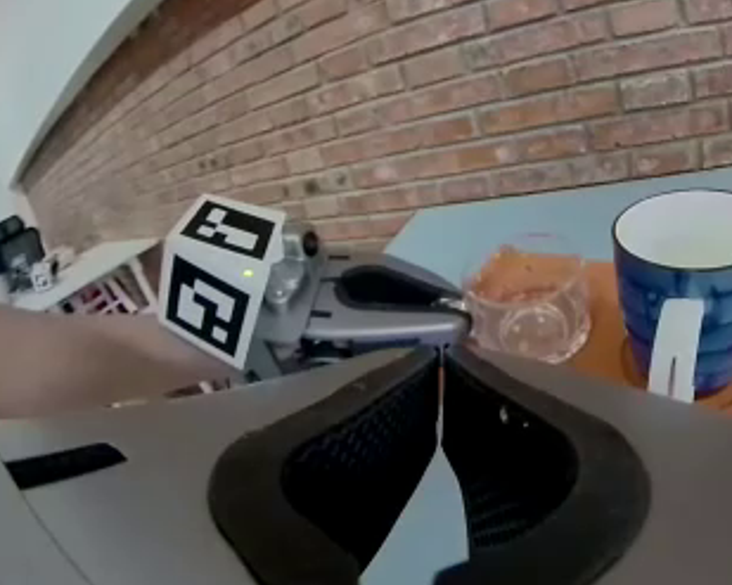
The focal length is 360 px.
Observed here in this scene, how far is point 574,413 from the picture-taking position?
7.2cm

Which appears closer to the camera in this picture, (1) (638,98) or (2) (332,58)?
(1) (638,98)

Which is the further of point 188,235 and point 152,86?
point 152,86

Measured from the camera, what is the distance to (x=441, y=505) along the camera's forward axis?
24.3 cm

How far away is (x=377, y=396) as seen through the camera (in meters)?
0.089

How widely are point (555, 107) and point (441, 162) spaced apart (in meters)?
0.232

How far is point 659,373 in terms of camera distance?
0.356 feet

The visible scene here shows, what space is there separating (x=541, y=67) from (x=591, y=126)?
12.8 centimetres

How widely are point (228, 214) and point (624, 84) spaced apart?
558 millimetres

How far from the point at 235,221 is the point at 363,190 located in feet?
1.840

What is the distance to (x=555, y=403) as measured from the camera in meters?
0.077

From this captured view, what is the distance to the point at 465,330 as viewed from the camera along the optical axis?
0.224 meters

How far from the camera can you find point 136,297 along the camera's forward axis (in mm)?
1489

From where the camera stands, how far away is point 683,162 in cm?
40.4

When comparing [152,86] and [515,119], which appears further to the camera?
[152,86]

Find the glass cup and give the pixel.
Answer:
(536, 320)

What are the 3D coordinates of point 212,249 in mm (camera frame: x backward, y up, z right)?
(-196, 20, -85)

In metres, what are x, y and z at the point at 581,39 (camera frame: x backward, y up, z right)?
(-0.374, 0.362, 0.315)
